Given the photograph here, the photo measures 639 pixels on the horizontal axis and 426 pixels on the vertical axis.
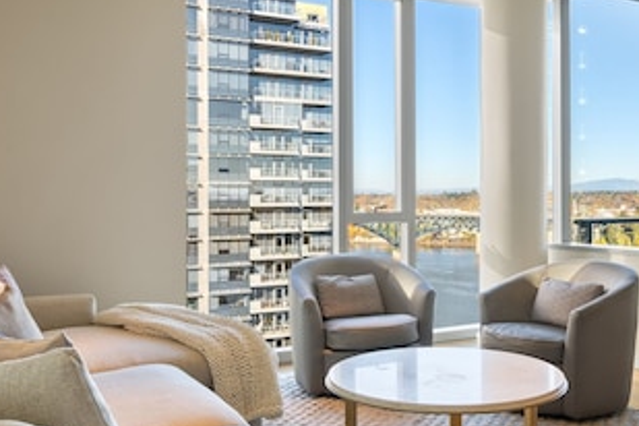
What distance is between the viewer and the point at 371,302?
181 inches

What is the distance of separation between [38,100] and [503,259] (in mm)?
3251

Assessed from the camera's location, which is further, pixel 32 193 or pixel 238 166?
pixel 238 166

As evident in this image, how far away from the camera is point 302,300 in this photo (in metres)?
4.26

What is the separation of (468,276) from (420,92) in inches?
59.1

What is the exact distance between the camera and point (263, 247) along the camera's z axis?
17.5 ft

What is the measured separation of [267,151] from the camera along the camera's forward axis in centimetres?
531

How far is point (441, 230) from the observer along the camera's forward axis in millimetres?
5845

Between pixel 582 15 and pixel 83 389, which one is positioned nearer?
pixel 83 389

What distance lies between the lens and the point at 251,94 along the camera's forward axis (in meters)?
5.26

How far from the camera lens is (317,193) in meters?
5.49

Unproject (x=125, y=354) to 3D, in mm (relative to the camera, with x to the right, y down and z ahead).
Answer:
(-830, 608, 3303)

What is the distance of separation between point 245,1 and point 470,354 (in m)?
2.98

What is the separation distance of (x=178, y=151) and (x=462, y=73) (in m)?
2.44

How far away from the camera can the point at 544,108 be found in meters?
5.39

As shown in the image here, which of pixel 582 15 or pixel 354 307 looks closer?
pixel 354 307

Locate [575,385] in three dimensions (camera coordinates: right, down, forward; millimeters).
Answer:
(1283, 862, 3682)

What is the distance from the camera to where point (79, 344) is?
3.45 metres

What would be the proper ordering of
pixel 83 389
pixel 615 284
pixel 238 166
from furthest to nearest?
pixel 238 166, pixel 615 284, pixel 83 389

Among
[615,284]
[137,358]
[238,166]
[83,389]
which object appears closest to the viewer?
[83,389]

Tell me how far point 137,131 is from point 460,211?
2602 millimetres

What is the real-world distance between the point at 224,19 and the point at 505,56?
78.9 inches

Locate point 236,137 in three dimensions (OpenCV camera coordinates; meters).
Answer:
(-0.56, -0.51, 5.15)
